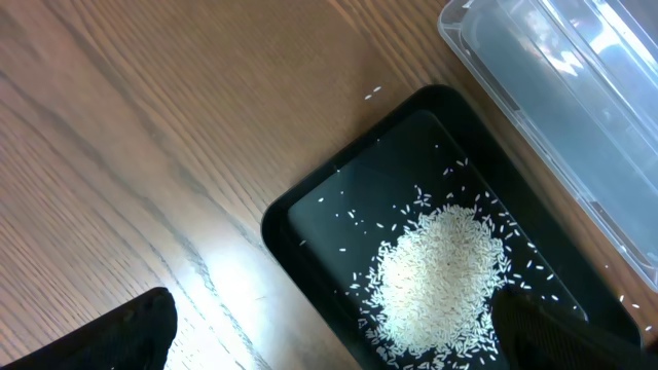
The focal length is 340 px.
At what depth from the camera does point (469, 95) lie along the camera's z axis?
293mm

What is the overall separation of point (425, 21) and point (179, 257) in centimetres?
29.5

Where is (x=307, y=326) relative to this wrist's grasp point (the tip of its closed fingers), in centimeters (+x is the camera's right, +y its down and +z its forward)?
(-1.9, 8.6, 18.9)

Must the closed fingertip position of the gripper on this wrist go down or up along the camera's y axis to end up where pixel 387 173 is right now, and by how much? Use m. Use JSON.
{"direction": "up", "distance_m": 0.044}

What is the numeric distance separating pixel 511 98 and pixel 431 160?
0.300ft

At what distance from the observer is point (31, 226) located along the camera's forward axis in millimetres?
278

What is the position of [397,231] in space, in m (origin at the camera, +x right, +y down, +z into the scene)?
(0.056, 0.039, 0.286)

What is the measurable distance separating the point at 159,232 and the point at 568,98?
37.3 cm

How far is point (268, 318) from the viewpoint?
0.929 feet

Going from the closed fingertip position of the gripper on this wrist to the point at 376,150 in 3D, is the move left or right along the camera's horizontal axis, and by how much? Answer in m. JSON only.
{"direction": "right", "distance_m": 0.040}

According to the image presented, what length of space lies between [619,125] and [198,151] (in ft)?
1.211

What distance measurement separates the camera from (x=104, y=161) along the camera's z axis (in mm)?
281

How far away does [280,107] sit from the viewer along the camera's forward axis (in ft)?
0.942

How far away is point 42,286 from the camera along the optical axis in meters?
0.278

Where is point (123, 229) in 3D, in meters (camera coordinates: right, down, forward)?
(-0.176, 0.037, 0.281)

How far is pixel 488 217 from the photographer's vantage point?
0.951 feet

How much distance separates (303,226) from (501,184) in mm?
174

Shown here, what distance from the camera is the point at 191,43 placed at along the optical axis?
0.286 m

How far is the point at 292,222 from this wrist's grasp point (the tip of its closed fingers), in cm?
19.0

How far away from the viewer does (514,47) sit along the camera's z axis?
0.953ft

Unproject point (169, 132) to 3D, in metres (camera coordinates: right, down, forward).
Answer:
(-0.139, -0.046, 0.283)

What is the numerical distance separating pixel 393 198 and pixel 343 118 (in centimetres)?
8.1
